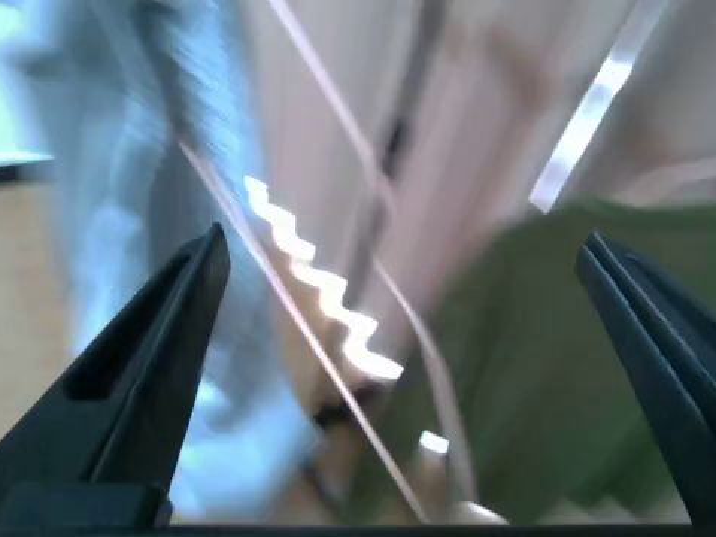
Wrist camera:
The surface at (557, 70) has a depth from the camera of 66 cm.
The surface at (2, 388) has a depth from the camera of 122 cm.
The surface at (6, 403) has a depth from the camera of 119 cm.
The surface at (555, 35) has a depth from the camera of 64 cm.
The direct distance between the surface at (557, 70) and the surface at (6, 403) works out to 138 cm.
